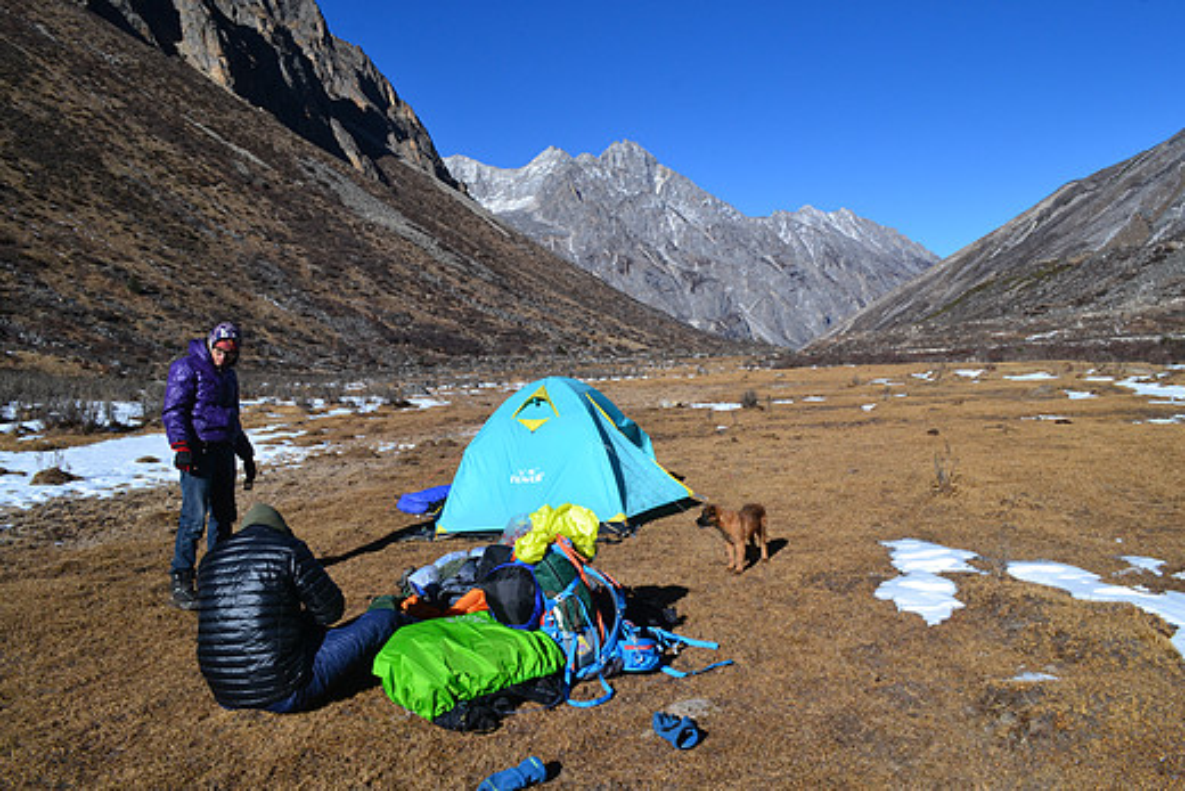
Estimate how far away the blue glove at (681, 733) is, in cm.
367.3
